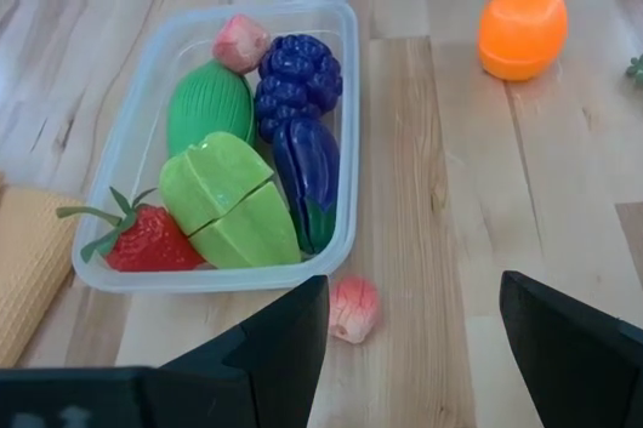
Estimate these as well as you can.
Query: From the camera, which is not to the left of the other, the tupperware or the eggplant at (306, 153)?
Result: the eggplant
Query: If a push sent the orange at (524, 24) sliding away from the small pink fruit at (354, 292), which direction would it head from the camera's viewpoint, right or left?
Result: right
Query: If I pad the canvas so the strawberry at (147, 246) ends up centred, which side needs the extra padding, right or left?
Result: left
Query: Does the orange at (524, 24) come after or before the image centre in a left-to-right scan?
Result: after
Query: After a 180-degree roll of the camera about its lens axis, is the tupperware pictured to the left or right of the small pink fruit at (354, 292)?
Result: right
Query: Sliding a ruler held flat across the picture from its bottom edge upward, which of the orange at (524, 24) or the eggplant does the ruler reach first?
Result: the eggplant
